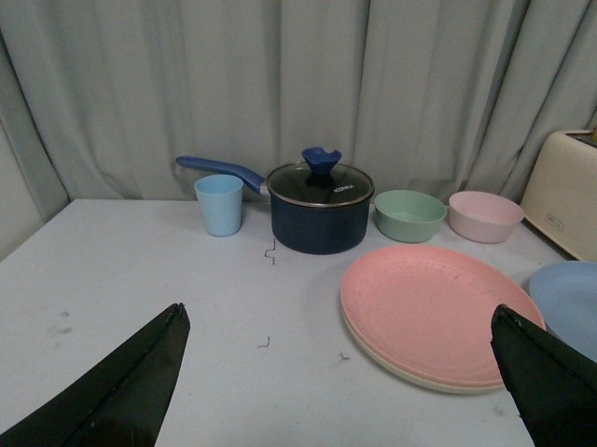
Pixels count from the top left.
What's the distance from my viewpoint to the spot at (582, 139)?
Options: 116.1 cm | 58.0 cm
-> 58.0 cm
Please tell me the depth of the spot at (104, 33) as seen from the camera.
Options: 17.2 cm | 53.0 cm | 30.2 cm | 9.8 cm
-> 53.0 cm
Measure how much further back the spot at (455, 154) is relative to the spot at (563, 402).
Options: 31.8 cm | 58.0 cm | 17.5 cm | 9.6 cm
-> 58.0 cm
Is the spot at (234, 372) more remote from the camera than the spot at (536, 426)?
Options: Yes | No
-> Yes
